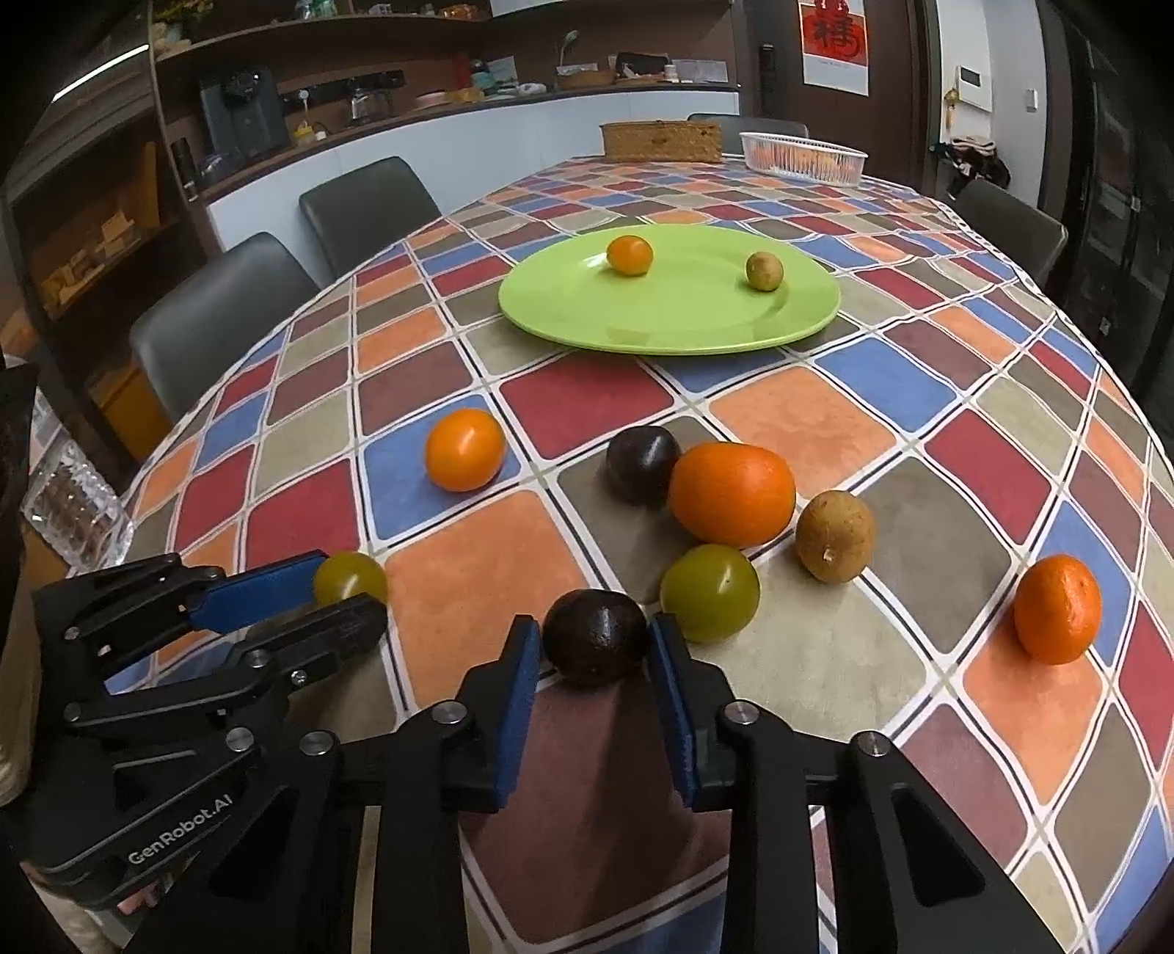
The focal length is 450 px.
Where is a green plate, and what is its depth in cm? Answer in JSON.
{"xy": [695, 303], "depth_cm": 25.2}
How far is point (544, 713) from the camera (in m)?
0.12
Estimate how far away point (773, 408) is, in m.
0.19
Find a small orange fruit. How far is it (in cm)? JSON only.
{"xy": [467, 442], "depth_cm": 16.1}
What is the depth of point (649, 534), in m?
0.15
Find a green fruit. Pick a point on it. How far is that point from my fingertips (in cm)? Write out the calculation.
Where the fingertips would meet: pixel (597, 630), depth ≈ 12.9 cm
Green fruit: pixel (711, 591), depth ≈ 11.5 cm
Ahead = object depth − fingertip depth = 11.5 − 12.9 = -1.4 cm
Right of the fingertips ≈ 3.0 cm
Down from the fingertips ≈ -1.4 cm
Total distance = √(ahead² + right² + down²) = √((-1.4)² + 3.0² + (-1.4)²) = 3.6 cm
